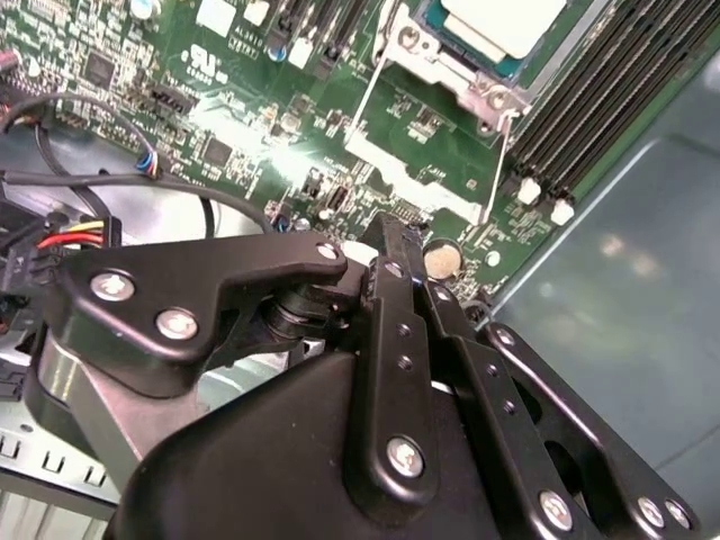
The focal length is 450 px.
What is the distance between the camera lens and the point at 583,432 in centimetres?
9.6

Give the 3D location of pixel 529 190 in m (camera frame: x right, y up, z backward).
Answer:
(0.076, 0.034, -0.198)

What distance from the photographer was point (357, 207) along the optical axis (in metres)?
0.221

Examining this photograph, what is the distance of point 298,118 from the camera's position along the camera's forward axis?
200mm

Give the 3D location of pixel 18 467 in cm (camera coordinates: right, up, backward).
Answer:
(-15.4, -9.1, -20.0)

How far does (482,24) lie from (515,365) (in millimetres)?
136

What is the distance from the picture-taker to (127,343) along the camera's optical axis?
2.48 inches

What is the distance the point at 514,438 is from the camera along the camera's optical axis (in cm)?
7.7

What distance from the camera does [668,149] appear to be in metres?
0.186

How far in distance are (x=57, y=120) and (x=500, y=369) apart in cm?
23.2

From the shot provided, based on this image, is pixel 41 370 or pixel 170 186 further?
pixel 170 186

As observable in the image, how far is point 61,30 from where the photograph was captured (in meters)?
0.183

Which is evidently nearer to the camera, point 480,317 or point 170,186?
point 170,186

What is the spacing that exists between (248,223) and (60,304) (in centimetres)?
17.9

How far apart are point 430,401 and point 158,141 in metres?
0.186

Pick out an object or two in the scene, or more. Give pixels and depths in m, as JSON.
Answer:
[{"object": "silvery cpu cover", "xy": [419, 38], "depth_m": 0.178}]

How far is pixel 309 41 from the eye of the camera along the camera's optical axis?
0.173 m

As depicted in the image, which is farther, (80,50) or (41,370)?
(80,50)
